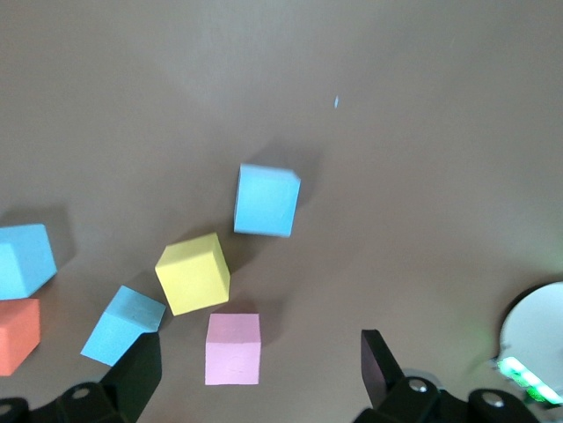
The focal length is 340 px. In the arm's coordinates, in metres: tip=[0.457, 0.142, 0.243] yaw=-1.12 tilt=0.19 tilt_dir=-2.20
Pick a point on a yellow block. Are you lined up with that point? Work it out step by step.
Yellow block: at (192, 270)
Going straight down, the gripper lands at: (253, 219)
Gap right in the image ~ -0.066 m
Gap up in the image ~ -0.052 m
Image right, in the arm's axes = (cos(yaw), sin(yaw)) = (cos(-1.12), sin(-1.12)) = (0.436, -0.900)
Image up, in the arm's axes = (-sin(yaw), cos(yaw)) = (0.900, 0.436)
Move = gap right * image right + gap up * image up = -0.066 * (0.436, -0.900) + (-0.052) * (0.900, 0.436) = (-0.076, 0.037) m
New position = tip + move = (0.457, 0.142) + (-0.076, 0.037) = (0.381, 0.179) m
Distance to move = sqrt((-0.076)**2 + 0.037**2) = 0.085 m
Lined up (within 0.02 m)? 0.085 >= 0.02, so no
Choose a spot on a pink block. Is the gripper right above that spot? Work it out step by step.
Pink block: at (233, 344)
Going straight down, the gripper lands at: (253, 219)
Gap right in the image ~ -0.029 m
Gap up in the image ~ -0.145 m
Image right, in the arm's axes = (cos(yaw), sin(yaw)) = (cos(-1.12), sin(-1.12)) = (0.436, -0.900)
Image up, in the arm's axes = (-sin(yaw), cos(yaw)) = (0.900, 0.436)
Move = gap right * image right + gap up * image up = -0.029 * (0.436, -0.900) + (-0.145) * (0.900, 0.436) = (-0.143, -0.037) m
New position = tip + move = (0.457, 0.142) + (-0.143, -0.037) = (0.314, 0.105) m
Distance to move = sqrt((-0.143)**2 + (-0.037)**2) = 0.148 m
Lined up (within 0.02 m)? 0.148 >= 0.02, so no
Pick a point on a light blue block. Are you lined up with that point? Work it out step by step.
Light blue block: at (132, 315)
Going straight down, the gripper lands at: (253, 219)
Gap right in the image ~ -0.139 m
Gap up in the image ~ -0.108 m
Image right, in the arm's axes = (cos(yaw), sin(yaw)) = (cos(-1.12), sin(-1.12)) = (0.436, -0.900)
Image up, in the arm's axes = (-sin(yaw), cos(yaw)) = (0.900, 0.436)
Move = gap right * image right + gap up * image up = -0.139 * (0.436, -0.900) + (-0.108) * (0.900, 0.436) = (-0.158, 0.078) m
New position = tip + move = (0.457, 0.142) + (-0.158, 0.078) = (0.299, 0.220) m
Distance to move = sqrt((-0.158)**2 + 0.078**2) = 0.176 m
Lined up (within 0.02 m)? 0.176 >= 0.02, so no
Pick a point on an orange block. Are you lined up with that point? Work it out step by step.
Orange block: at (20, 334)
Going straight down, the gripper lands at: (253, 219)
Gap right in the image ~ -0.267 m
Gap up in the image ~ -0.129 m
Image right, in the arm's axes = (cos(yaw), sin(yaw)) = (cos(-1.12), sin(-1.12)) = (0.436, -0.900)
Image up, in the arm's axes = (-sin(yaw), cos(yaw)) = (0.900, 0.436)
Move = gap right * image right + gap up * image up = -0.267 * (0.436, -0.900) + (-0.129) * (0.900, 0.436) = (-0.233, 0.184) m
New position = tip + move = (0.457, 0.142) + (-0.233, 0.184) = (0.224, 0.326) m
Distance to move = sqrt((-0.233)**2 + 0.184**2) = 0.297 m
Lined up (within 0.02 m)? 0.297 >= 0.02, so no
